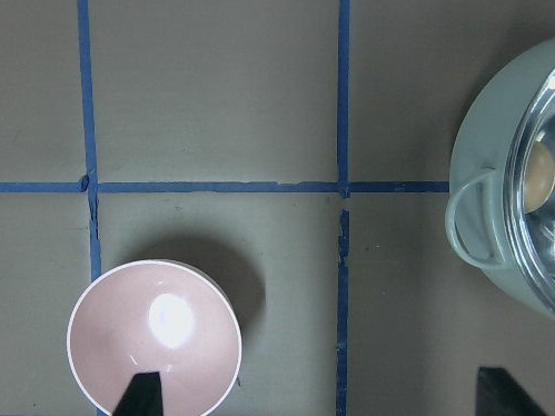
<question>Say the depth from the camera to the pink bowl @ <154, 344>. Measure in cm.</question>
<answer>50.3 cm</answer>
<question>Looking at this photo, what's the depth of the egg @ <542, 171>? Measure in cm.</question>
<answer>40.9 cm</answer>
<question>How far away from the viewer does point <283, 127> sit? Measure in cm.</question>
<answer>48.1 cm</answer>
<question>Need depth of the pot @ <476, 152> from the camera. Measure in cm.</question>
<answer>40.1 cm</answer>
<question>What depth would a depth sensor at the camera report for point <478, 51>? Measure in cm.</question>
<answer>46.9 cm</answer>
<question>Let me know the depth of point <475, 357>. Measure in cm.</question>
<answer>50.7 cm</answer>
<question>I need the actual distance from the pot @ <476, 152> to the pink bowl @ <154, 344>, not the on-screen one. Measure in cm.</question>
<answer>34.1 cm</answer>
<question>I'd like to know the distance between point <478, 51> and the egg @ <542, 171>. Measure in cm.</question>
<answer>13.1 cm</answer>
